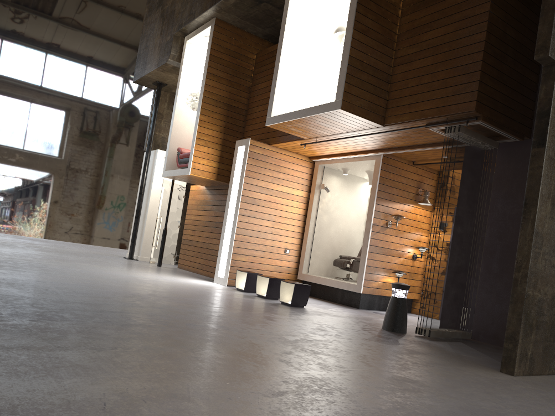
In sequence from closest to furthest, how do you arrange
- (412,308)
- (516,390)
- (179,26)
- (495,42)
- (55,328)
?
(55,328) → (516,390) → (495,42) → (412,308) → (179,26)

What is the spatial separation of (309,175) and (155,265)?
4.91 m

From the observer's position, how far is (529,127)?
23.8ft

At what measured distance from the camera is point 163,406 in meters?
2.43

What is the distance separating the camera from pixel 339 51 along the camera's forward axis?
381 inches

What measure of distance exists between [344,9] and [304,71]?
5.09 ft

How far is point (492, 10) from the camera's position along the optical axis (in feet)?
21.7

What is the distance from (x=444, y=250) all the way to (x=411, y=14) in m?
3.71

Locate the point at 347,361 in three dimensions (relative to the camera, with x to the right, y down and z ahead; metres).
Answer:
(0.62, 1.36, 4.27)

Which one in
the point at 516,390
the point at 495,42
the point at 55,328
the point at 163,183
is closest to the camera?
the point at 55,328

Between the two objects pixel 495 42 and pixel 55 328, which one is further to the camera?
pixel 495 42

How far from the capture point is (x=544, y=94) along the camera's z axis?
16.8 ft

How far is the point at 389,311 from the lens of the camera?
22.7ft

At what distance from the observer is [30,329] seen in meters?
3.63

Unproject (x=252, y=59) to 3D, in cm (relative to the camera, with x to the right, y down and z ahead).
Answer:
(-57, -344, 1159)

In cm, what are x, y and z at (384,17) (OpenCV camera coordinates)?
(165, -294, 776)

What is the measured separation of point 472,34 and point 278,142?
4.44m

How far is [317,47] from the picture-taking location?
9.38m

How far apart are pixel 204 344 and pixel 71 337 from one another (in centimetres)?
105

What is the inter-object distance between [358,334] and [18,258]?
6558 millimetres

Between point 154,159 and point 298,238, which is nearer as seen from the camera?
point 298,238

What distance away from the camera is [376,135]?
8.40 metres

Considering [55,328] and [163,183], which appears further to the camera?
[163,183]
